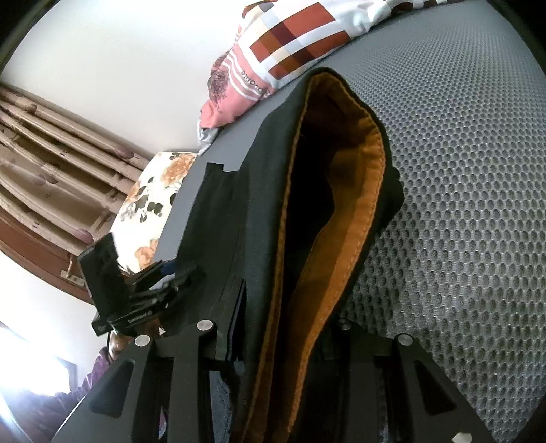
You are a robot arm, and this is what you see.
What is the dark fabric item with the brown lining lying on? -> A grey textured surface.
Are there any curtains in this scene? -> Yes, there are curtains hanging on the left side.
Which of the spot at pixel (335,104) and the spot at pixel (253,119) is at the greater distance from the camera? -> The spot at pixel (253,119)
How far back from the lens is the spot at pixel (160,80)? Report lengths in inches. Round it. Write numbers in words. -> Twenty-one inches
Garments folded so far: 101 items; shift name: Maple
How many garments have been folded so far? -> 101 items
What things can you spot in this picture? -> I can see a dark fabric item, a grey textured surface, patterned fabric items, curtains and black gripper parts.
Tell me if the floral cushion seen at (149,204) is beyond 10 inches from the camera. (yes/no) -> Yes
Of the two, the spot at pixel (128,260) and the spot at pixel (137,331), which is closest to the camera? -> The spot at pixel (137,331)
